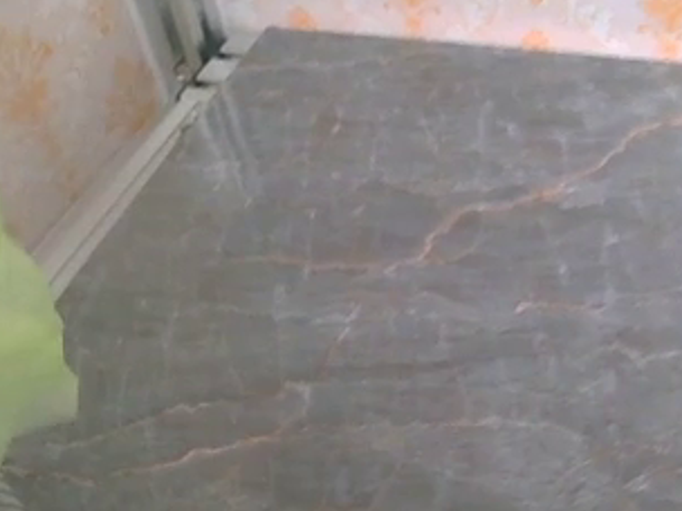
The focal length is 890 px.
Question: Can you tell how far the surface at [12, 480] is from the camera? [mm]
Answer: 326 millimeters.

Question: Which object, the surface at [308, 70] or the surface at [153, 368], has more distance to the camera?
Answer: The surface at [308, 70].

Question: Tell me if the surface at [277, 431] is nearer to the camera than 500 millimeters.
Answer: Yep.

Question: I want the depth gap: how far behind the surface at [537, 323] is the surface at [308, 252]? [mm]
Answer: 51 millimeters.

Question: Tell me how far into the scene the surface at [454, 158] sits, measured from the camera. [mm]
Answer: 414 millimeters.

